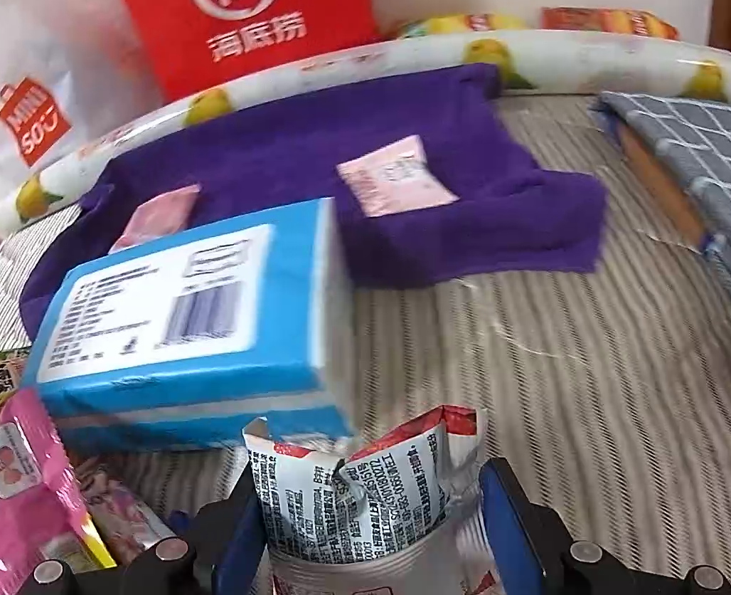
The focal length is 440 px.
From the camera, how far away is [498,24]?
0.386 m

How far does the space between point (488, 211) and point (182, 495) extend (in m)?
0.189

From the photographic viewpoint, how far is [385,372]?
189mm

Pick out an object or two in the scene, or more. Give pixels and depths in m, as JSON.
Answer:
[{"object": "blue tissue pack", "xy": [200, 325], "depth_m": 0.148}]

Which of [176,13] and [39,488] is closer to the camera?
[39,488]

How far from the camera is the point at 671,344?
168 millimetres

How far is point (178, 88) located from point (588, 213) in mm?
405

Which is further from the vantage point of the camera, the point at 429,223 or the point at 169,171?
the point at 169,171

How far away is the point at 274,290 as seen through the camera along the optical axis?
5.94 inches

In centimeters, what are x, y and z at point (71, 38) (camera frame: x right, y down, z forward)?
(-29.4, -27.2, 30.9)

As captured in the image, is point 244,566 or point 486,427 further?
point 486,427

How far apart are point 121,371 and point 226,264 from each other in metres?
0.058

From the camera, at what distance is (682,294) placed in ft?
0.606

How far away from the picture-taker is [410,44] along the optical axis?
33.2cm

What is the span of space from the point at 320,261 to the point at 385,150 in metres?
0.144

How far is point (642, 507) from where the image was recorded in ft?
0.409

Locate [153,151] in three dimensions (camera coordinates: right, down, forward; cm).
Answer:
(-19.9, -14.3, 36.4)

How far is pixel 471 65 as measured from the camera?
31.2 centimetres
